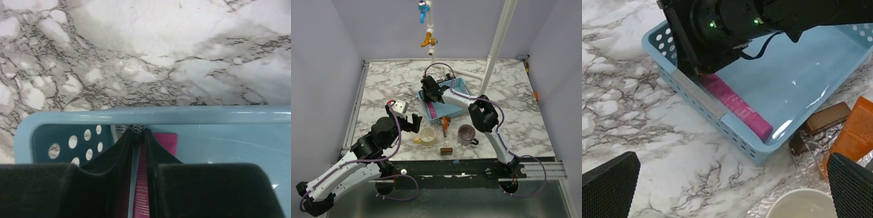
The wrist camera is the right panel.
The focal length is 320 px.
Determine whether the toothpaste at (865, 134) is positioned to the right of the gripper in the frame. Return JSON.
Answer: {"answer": true}
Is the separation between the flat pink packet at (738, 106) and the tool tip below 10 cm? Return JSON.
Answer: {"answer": false}
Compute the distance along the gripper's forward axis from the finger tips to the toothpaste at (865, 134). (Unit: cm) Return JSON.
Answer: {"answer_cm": 9.3}
